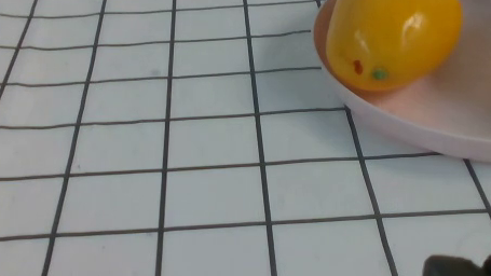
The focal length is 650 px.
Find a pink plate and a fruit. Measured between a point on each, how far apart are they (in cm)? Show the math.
Pink plate: at (468, 110), depth ≈ 33.6 cm
Fruit: at (394, 28), depth ≈ 30.5 cm
Gap in the image plane ≈ 5.8 cm
Depth gap = 33.6 - 30.5 = 3.1 cm
Straight-line distance = √(gap in the image plane² + depth gap²) = √(5.8² + 3.1²) = 6.6 cm
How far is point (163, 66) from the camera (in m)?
0.391
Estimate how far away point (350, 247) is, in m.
0.279
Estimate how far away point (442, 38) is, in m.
0.315
